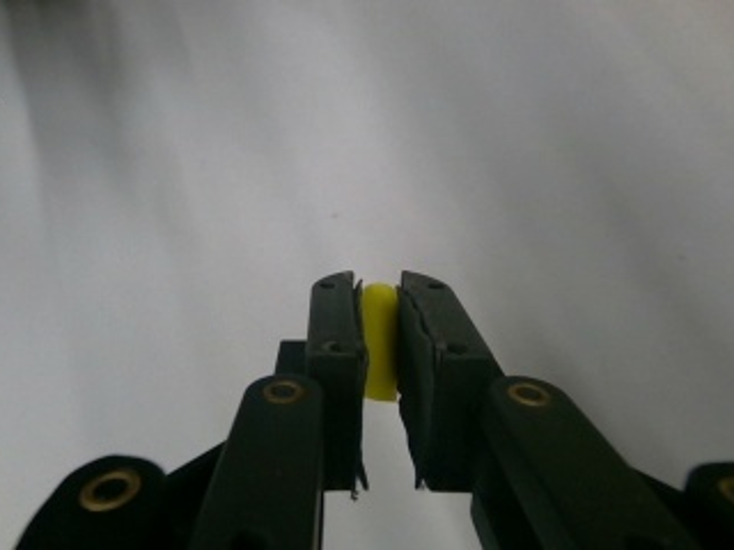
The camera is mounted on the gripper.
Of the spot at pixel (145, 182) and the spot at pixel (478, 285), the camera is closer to the spot at pixel (478, 285).
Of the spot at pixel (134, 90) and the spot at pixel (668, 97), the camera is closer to the spot at pixel (668, 97).
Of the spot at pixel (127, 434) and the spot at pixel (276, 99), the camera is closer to the spot at pixel (127, 434).
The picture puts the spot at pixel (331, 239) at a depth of 0.168 metres.
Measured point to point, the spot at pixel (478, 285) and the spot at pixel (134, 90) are 0.159 metres apart.
